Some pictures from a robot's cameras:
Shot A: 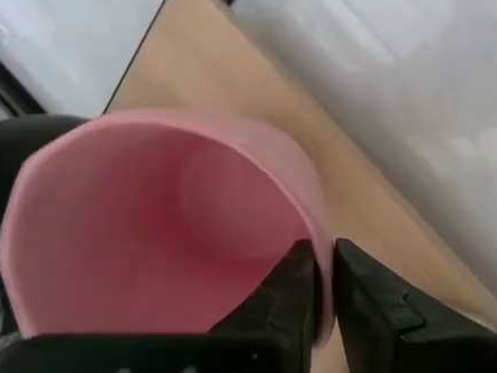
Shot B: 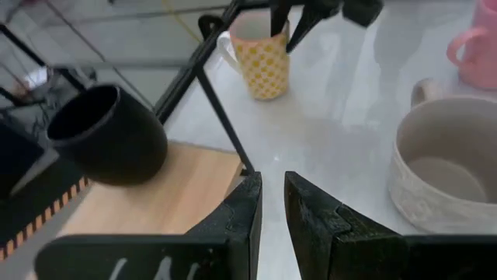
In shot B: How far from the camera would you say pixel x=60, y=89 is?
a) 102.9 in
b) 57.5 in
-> a)
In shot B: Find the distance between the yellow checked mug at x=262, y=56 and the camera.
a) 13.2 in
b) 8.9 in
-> a)
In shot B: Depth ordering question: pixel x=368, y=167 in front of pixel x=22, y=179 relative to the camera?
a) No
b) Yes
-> b)
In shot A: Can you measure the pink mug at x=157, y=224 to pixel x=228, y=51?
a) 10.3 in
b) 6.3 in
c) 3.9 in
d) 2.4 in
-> c)
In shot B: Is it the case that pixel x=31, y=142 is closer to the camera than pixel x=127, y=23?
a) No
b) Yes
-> b)
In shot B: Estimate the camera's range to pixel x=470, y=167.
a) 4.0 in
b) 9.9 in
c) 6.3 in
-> b)
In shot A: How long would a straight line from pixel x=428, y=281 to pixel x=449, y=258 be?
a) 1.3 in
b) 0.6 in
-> b)
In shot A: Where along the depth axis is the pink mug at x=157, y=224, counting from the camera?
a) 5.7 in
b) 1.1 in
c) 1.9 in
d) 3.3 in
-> a)
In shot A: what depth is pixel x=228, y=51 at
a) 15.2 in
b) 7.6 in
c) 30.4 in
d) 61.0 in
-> b)
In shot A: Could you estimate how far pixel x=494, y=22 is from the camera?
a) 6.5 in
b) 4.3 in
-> a)
